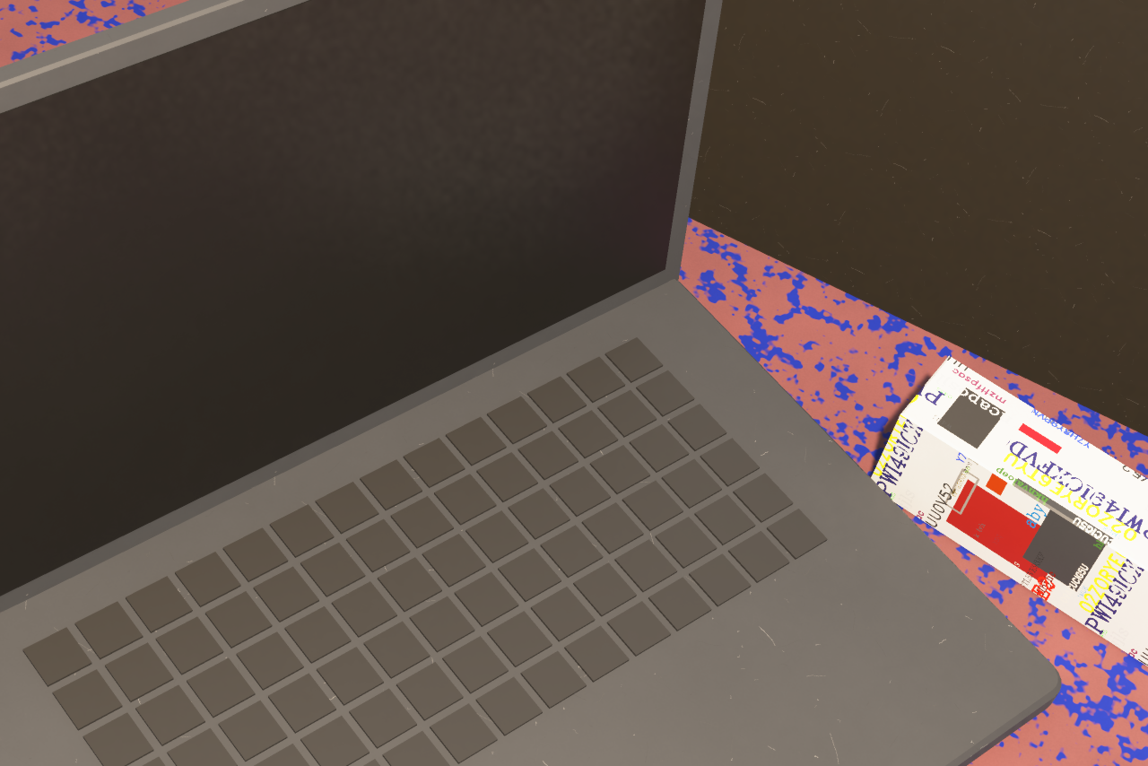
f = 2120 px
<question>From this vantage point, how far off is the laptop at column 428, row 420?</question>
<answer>77.7 centimeters</answer>
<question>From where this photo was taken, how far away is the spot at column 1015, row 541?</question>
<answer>77.8 centimeters</answer>
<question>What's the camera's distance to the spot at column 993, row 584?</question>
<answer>78.9 centimeters</answer>
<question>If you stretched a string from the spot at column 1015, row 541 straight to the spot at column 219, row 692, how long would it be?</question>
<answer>29.4 centimeters</answer>
